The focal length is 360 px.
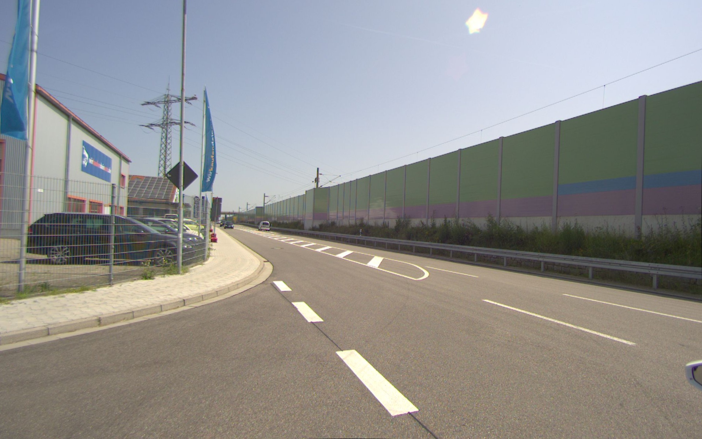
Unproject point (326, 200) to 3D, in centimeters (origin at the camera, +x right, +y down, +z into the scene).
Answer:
(-388, -295, 5167)

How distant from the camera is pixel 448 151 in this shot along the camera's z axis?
84.7 feet

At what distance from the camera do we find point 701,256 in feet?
38.3

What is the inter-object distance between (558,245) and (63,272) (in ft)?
57.3

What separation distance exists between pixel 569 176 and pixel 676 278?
6.81m

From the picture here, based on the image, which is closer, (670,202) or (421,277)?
(421,277)

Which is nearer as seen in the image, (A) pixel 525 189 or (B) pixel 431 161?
(A) pixel 525 189

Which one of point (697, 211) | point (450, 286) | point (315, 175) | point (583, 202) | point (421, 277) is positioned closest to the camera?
point (450, 286)

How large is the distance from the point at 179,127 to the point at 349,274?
20.0 ft

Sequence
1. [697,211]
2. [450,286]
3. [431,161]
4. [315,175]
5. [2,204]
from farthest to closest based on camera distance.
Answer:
[315,175]
[431,161]
[2,204]
[697,211]
[450,286]

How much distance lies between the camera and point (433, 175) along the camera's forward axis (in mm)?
27429

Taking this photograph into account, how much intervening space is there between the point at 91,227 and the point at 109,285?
120 cm

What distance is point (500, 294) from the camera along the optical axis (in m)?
8.16

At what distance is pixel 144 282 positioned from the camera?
25.7ft

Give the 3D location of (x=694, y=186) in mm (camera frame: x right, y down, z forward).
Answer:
(12015, -1214, 12702)

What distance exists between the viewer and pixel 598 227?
15.6 metres

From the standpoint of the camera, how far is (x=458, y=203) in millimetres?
24529

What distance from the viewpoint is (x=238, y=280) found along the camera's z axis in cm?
909

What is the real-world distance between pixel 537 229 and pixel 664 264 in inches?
309

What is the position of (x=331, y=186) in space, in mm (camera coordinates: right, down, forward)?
(-3074, -4824, 49900)

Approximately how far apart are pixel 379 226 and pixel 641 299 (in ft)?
86.9

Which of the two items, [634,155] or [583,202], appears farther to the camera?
[583,202]

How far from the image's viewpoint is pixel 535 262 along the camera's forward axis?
16493mm
